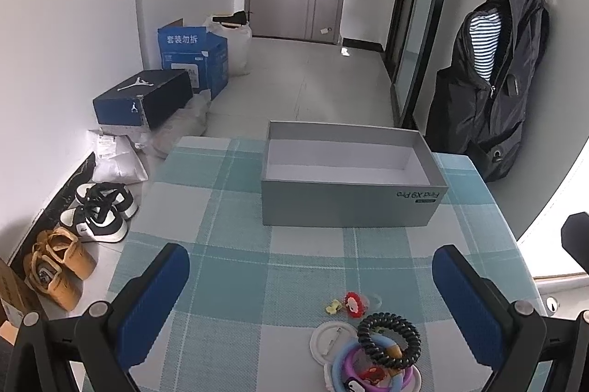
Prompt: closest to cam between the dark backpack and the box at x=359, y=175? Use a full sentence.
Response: Comparing how far the dark backpack and the box at x=359, y=175 are from the camera, the nearer is the box.

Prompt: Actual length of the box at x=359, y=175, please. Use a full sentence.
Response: Based on the photo, the length of the box at x=359, y=175 is estimated at 8.0 in.

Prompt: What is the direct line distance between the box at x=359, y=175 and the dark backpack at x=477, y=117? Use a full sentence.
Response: The Euclidean distance from the box at x=359, y=175 to the dark backpack at x=477, y=117 measures 12.2 in.

